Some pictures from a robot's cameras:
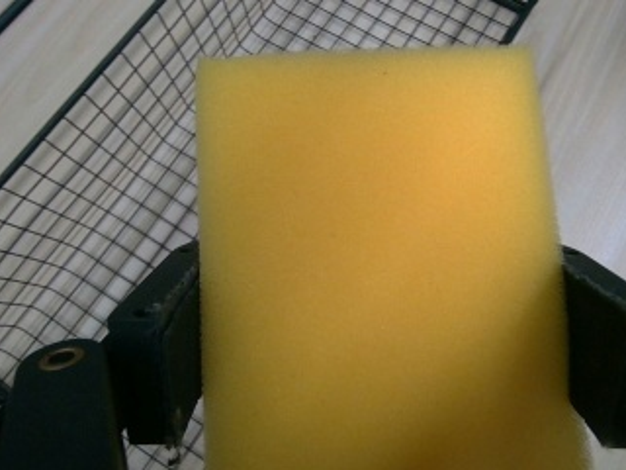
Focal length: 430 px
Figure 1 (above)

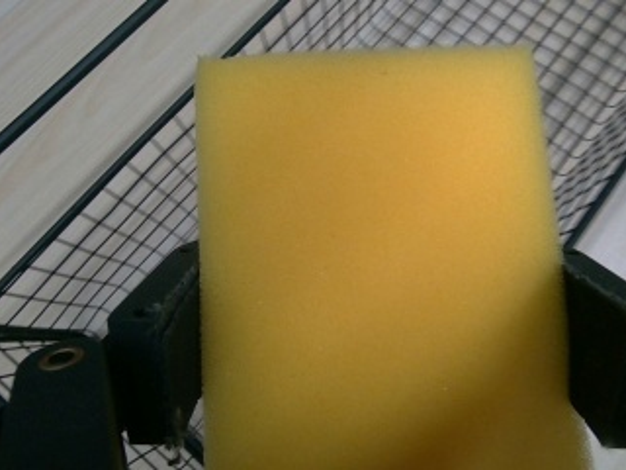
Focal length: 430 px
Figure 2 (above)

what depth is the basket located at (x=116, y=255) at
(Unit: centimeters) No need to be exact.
It's roughly 23cm from the lens.
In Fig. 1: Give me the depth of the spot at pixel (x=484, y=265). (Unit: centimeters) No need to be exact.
It's about 8cm away.
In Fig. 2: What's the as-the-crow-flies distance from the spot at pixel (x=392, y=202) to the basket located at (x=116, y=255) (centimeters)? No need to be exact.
I get 20cm.
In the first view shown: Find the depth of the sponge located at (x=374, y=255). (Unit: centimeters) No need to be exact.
Its depth is about 8cm.
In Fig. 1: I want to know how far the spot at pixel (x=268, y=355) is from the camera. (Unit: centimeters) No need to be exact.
That's 8cm.
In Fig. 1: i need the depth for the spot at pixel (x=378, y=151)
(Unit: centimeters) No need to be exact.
Its depth is about 8cm.
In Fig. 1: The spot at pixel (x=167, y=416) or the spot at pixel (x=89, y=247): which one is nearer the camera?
It looks like the spot at pixel (x=167, y=416) is nearer.
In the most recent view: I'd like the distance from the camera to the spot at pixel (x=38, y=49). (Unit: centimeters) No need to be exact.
The spot at pixel (x=38, y=49) sits about 27cm away.
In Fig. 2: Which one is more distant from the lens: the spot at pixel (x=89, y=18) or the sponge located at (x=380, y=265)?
The spot at pixel (x=89, y=18).
